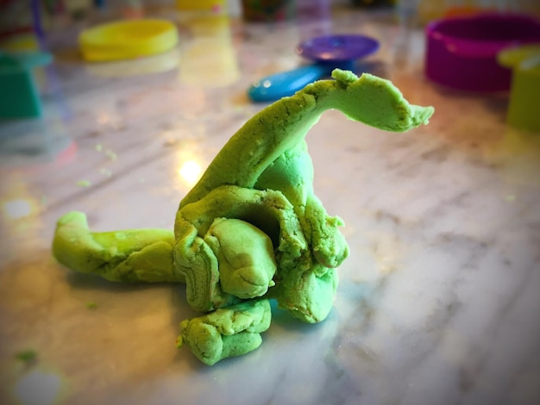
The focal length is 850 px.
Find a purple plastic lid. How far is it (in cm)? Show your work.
Position in the image: (337, 47)
Edge pixels: (296, 50), (378, 45)
Apparent size = √((378 − 296)² + (50 − 45)²) = 82 px
Real size ≈ 4.5 cm
Distance = focal length × real size / apparent size = 850 × 4.5 / 82 = 46.6 cm
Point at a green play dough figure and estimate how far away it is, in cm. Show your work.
Position in the image: (249, 221)
Edge pixels: (107, 278), (399, 95)
Apparent size = √((399 − 107)² + (278 − 95)²) = 345 px
Real size ≈ 11.7 cm
Distance = focal length × real size / apparent size = 850 × 11.7 / 345 = 28.8 cm
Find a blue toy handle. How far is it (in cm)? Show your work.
Position in the image: (287, 82)
Edge pixels: (248, 96), (335, 65)
Apparent size = √((335 − 248)² + (96 − 65)²) = 92 px
Real size ≈ 4.6 cm
Distance = focal length × real size / apparent size = 850 × 4.6 / 92 = 42.5 cm
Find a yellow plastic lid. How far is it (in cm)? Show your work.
Position in the image: (128, 40)
Edge pixels: (79, 45), (177, 34)
Apparent size = √((177 − 79)² + (45 − 34)²) = 99 px
Real size ≈ 6.0 cm
Distance = focal length × real size / apparent size = 850 × 6.0 / 99 = 51.5 cm
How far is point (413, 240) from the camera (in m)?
0.330
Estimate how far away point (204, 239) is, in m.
0.286
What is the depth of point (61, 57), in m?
0.526
